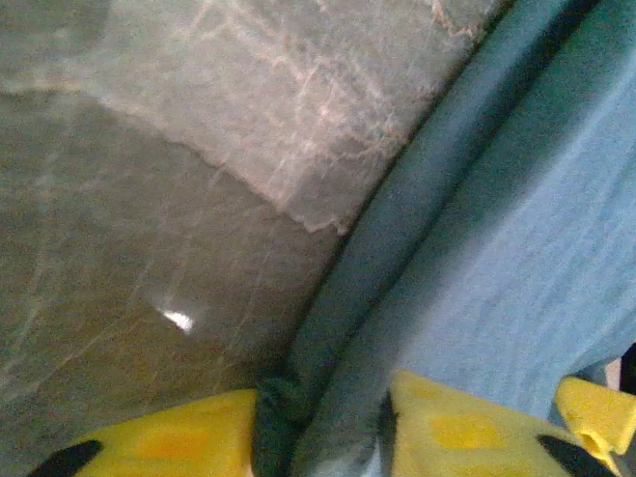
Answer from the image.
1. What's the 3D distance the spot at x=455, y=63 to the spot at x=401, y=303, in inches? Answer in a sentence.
The vector from the spot at x=455, y=63 to the spot at x=401, y=303 has a length of 1.9 inches.
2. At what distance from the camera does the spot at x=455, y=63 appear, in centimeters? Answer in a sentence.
The estimated depth of the spot at x=455, y=63 from the camera is 7.9 centimeters.
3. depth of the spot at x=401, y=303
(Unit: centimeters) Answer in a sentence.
From the viewpoint of this photo, the spot at x=401, y=303 is 7.9 centimeters away.
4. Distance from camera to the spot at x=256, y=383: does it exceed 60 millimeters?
yes
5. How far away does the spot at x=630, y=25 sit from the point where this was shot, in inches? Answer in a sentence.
The camera is separated from the spot at x=630, y=25 by 3.0 inches.
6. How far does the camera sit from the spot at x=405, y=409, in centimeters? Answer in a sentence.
From the lens, the spot at x=405, y=409 is about 7.1 centimeters away.
